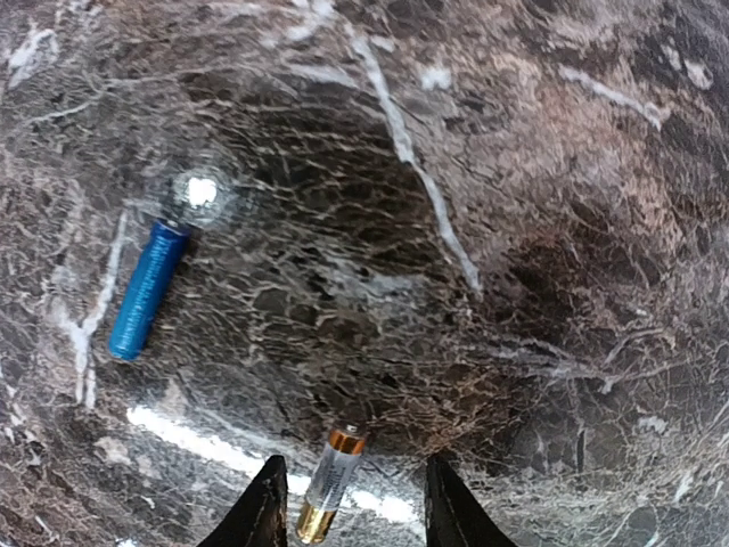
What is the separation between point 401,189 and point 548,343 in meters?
0.061

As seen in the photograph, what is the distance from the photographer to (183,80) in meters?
0.101

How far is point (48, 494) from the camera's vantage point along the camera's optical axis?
0.375 ft

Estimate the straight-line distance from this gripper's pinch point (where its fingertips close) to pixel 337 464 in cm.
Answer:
0.9

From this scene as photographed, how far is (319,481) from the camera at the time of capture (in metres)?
0.105

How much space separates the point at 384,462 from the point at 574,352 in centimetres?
6.6

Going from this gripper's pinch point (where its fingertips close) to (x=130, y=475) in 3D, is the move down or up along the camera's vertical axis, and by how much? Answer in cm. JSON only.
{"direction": "down", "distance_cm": 2.0}

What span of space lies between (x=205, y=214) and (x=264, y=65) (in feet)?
0.153

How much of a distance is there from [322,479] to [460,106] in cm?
11.4

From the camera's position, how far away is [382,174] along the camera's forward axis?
0.101m

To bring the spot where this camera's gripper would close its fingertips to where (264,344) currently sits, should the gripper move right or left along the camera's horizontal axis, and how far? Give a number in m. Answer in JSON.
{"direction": "left", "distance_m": 0.025}

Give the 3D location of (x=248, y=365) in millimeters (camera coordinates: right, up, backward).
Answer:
(-30, -26, -106)

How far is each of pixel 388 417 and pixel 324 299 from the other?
3.9 centimetres

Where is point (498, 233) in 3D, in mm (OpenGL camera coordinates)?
(39, 11, -101)

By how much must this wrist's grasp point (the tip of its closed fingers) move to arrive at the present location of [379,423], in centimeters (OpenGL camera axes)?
(0.7, 0.9, -1.2)

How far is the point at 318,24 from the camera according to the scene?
0.099 m

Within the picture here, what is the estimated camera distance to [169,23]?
0.100 m

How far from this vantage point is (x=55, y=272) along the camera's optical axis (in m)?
0.107

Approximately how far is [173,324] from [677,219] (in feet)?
0.540

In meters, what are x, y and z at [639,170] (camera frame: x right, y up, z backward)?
(0.091, 0.033, -0.098)

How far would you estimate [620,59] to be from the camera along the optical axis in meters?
0.096

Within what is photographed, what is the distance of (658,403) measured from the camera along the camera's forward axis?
103mm
